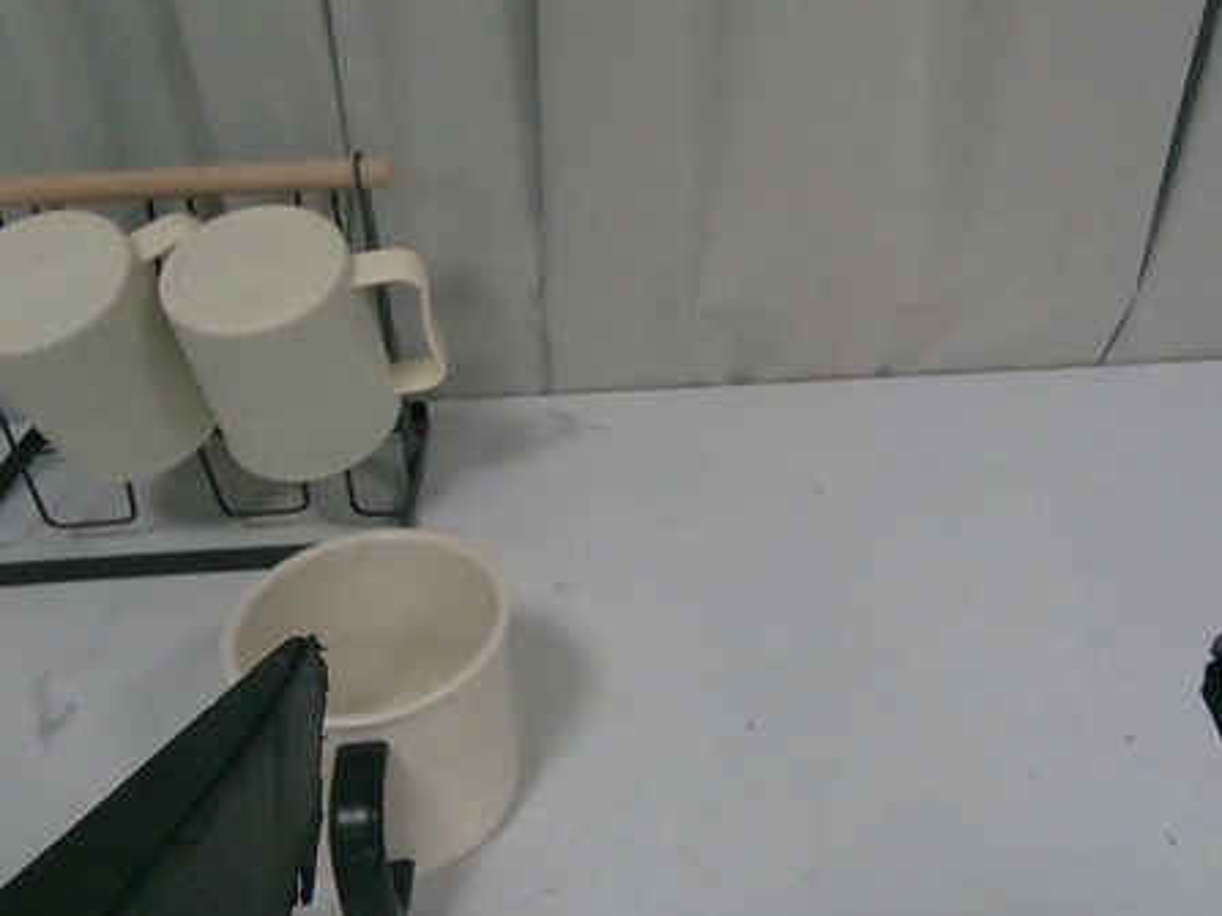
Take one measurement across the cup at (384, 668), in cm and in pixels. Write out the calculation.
Real size ~ 12.1 cm
Edge pixels: (323, 541), (473, 849)
Apparent size = sqrt((473 - 323)**2 + (849 - 541)**2) = 343 px
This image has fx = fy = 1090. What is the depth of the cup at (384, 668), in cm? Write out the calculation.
Distance = focal length * real size / apparent size = 1090 * 12.1 / 343 = 38.5 cm
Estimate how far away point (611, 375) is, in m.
0.647
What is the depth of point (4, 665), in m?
0.468
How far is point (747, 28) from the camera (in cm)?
52.3
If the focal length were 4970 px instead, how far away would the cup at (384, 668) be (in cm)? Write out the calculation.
Distance = focal length * real size / apparent size = 4970 * 12.1 / 343 = 175.3 cm
